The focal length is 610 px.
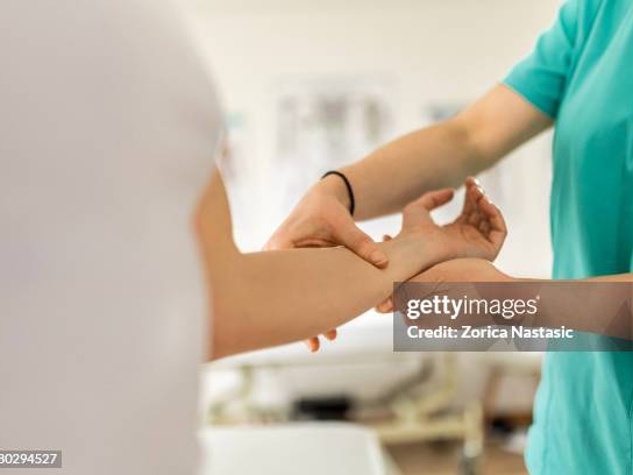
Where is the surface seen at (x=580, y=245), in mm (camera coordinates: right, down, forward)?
(366, 10, 839)

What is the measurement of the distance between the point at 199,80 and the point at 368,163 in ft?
1.83

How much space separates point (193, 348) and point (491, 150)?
28.9 inches

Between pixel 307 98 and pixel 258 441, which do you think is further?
pixel 307 98

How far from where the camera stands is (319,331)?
2.19 feet

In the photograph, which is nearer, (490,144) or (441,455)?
(490,144)

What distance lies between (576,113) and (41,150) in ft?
2.31

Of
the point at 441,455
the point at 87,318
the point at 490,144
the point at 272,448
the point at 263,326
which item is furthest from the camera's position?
the point at 441,455

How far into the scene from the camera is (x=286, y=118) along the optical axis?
3827mm

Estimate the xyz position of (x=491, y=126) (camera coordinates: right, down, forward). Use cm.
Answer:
(29, -18, 100)

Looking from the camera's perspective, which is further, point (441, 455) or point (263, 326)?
point (441, 455)

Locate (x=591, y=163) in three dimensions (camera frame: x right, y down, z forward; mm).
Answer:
(361, -97, 793)

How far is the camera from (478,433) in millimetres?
3098

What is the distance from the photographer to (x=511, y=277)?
2.26 feet

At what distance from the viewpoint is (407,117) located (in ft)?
12.6

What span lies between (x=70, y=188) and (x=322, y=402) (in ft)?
11.0

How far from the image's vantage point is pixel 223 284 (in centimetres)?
57

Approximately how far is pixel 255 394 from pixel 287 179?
1.32 meters

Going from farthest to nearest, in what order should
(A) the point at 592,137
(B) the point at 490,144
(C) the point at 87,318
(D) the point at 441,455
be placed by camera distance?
1. (D) the point at 441,455
2. (B) the point at 490,144
3. (A) the point at 592,137
4. (C) the point at 87,318

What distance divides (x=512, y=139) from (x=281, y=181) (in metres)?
2.85

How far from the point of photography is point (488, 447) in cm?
339

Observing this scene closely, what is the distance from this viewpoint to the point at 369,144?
3824mm

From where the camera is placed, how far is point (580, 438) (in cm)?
85
